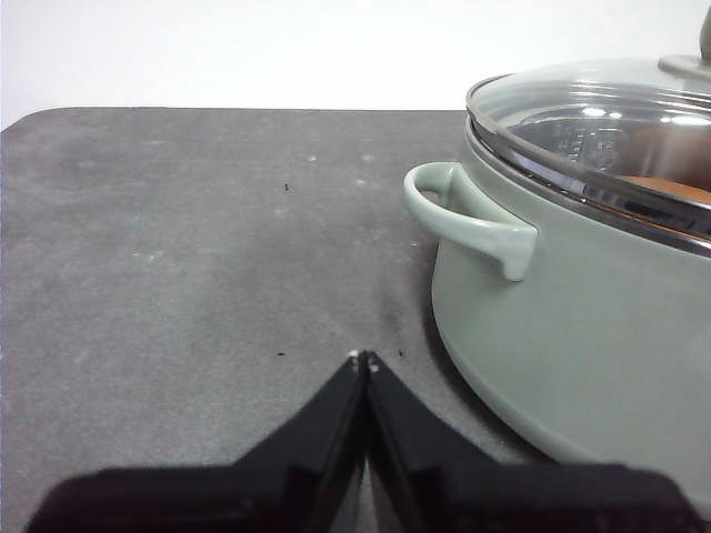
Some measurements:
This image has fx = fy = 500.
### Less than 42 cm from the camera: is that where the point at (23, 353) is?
yes

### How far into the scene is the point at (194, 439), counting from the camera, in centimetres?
approx. 25.3 cm

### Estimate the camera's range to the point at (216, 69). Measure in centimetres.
approx. 70.3 cm

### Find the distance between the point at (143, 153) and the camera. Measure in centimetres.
approx. 56.6 cm

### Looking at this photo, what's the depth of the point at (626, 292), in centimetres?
approx. 17.9 cm

